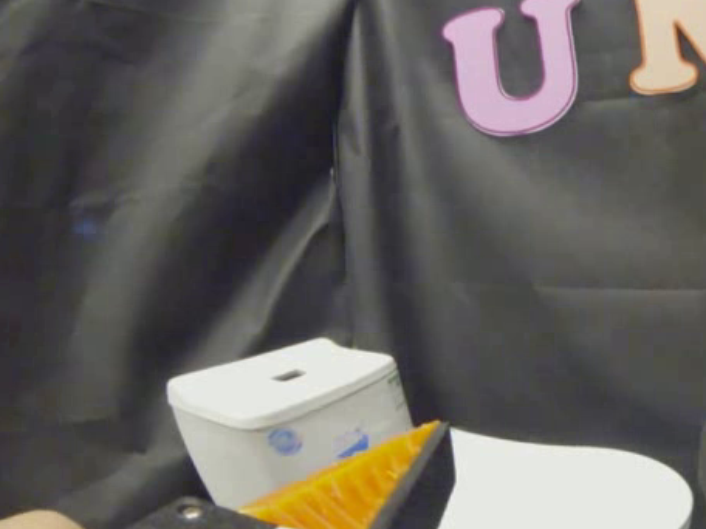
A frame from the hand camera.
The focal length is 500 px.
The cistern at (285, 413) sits 0.57 m from the camera.
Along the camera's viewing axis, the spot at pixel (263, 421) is 0.54 m out.
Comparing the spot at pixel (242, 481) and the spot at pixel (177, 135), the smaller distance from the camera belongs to the spot at pixel (242, 481).
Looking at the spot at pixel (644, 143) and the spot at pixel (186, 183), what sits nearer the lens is the spot at pixel (644, 143).
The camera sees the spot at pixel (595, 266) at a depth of 0.70 m.
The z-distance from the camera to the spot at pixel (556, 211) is 0.74 m.
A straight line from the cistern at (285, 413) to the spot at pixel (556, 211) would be 0.54 m long.
